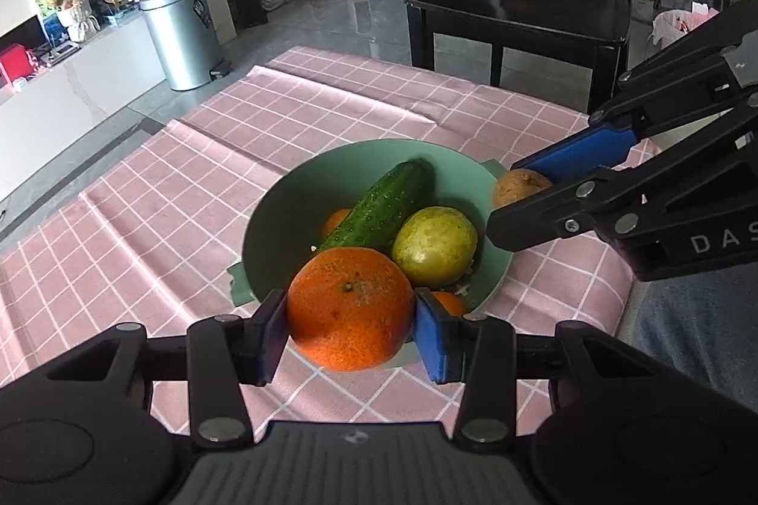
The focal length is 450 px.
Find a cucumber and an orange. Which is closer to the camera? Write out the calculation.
Cucumber: at (404, 190), depth: about 34.6 cm
Orange: at (351, 299), depth: about 13.2 cm
Comparison: 13.2 < 34.6
Closer: orange
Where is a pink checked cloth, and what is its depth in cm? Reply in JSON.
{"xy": [147, 245], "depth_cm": 44.0}
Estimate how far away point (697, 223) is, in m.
0.080
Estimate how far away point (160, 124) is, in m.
1.437
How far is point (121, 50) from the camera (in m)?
1.511
